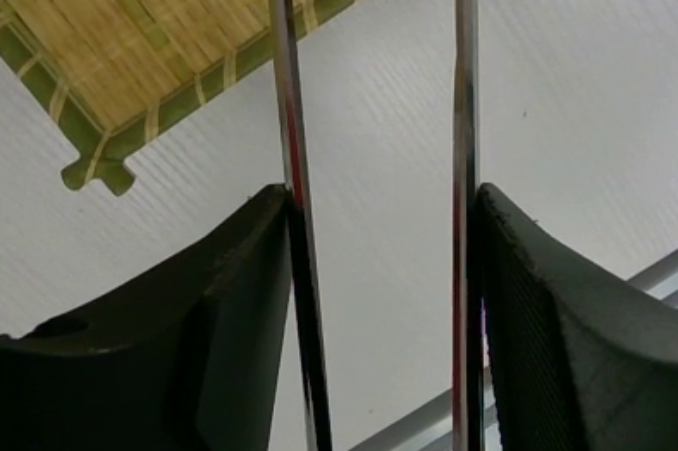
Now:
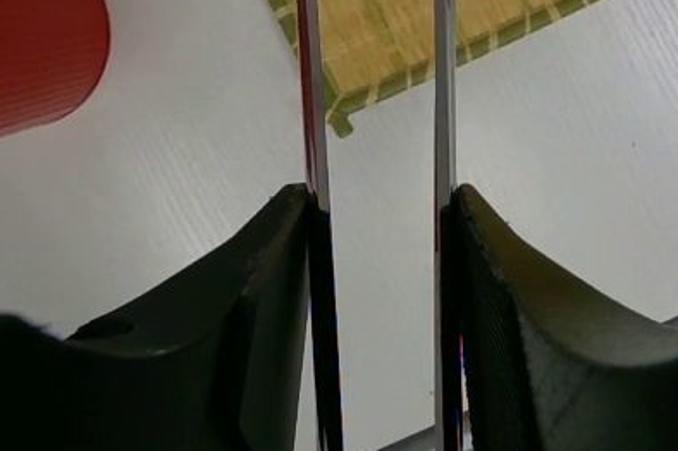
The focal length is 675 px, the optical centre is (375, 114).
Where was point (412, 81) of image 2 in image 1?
[204, 95]
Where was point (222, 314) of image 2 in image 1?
on the gripper
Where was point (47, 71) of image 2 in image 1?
out of view
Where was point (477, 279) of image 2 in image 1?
on the gripper
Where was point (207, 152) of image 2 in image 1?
out of view
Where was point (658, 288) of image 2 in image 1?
hidden
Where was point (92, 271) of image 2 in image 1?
out of view
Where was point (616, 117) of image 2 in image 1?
[498, 85]
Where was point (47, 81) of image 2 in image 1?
out of view
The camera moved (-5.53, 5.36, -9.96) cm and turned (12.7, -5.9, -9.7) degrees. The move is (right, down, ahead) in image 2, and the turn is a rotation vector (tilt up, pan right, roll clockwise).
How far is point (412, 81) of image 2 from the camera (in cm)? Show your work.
Match in image 1: (204, 95)
Lens distortion: small
Without the rotation = (204, 95) rotated by (-12.7, 5.9, 9.7) degrees = (267, 222)
Parallax in x = 267 - 412 = -145 px
Pixels from centre = 267 - 375 = -108 px
Depth = (focal length · move right - pixels from centre · move ahead) / parallax = (675 · (-5.53) - (-108) · (-9.96)) / (-145) = (-3732.75 - 1075.68) / (-145) = -4808.43 / (-145) = 33.2 cm
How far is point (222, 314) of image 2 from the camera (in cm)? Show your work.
Match in image 1: it moves with the camera, so can't triangulate
Depth by eye ≈ 7.8 cm
